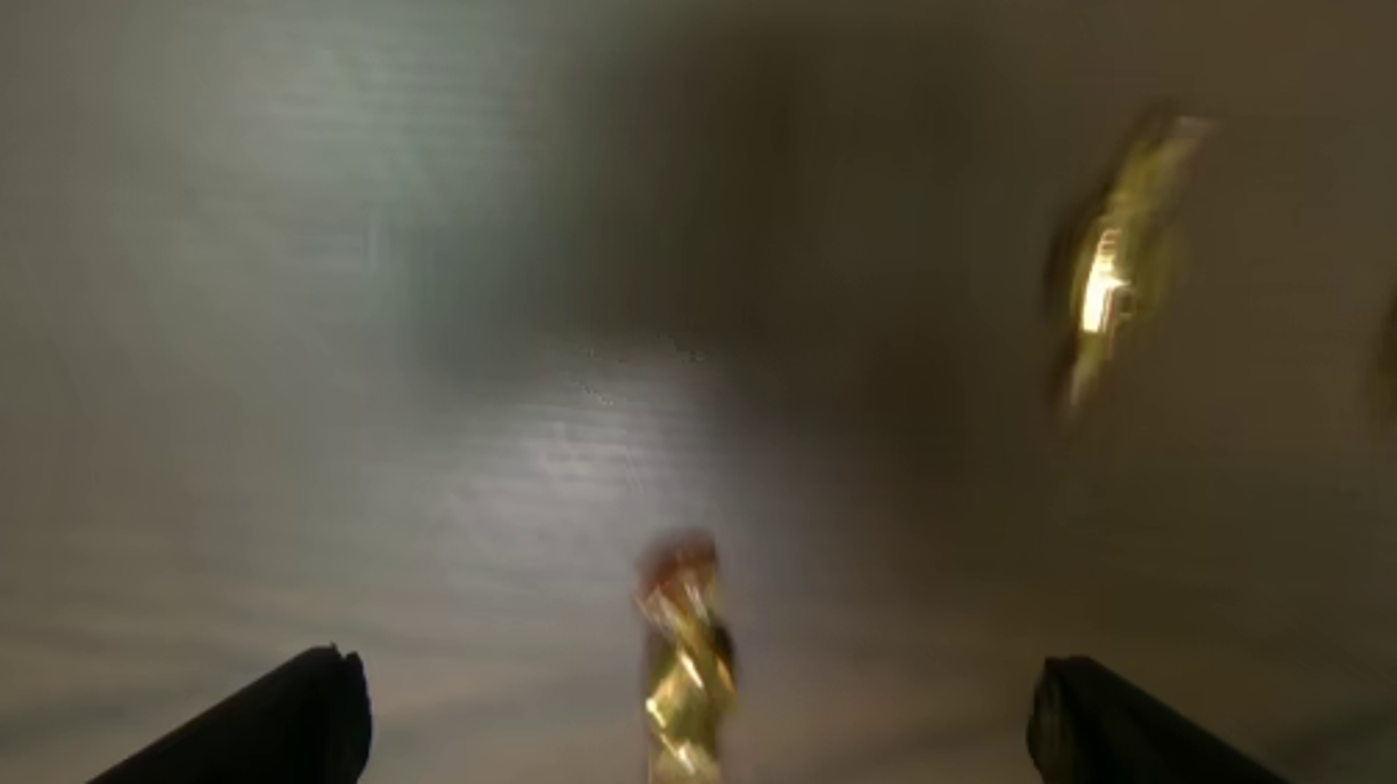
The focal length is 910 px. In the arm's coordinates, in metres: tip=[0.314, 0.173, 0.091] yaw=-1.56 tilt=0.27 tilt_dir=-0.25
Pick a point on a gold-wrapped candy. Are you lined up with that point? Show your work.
Gold-wrapped candy: pixel (688, 702)
Where the gripper would land: (685, 407)
Gap right in the picture ≈ 0.002 m
Gap up in the picture ≈ -0.074 m
Picture right, in the arm's axes = (cos(yaw), sin(yaw)) = (cos(-1.56), sin(-1.56)) = (0.011, -1.000)
Picture up, in the arm's axes = (-sin(yaw), cos(yaw)) = (1.000, 0.011)
Move = gap right * picture right + gap up * picture up = 0.002 * (0.011, -1.000) + (-0.074) * (1.000, 0.011) = (-0.074, -0.003) m
Target = tip + move = (0.314, 0.173) + (-0.074, -0.003) = (0.240, 0.170) m
Length of the move = sqrt((-0.074)^2 + (-0.003)^2) = 0.074 m
Lined up (within 0.02 m)? 0.074 >= 0.02, so no
